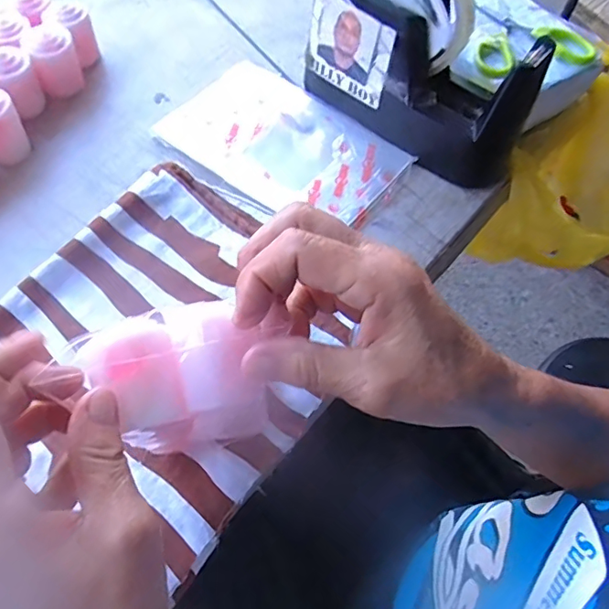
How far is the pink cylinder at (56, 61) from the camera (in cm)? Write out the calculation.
Endpoints: (38, 25), (74, 95)
True size ≈ 6.2 cm
Apparent size = √((74 − 38)² + (95 − 25)²) = 79 px
Focal length ≈ 520 px
Depth = focal length × true size / apparent size = 520 × 6.2 / 79 = 40.8 cm
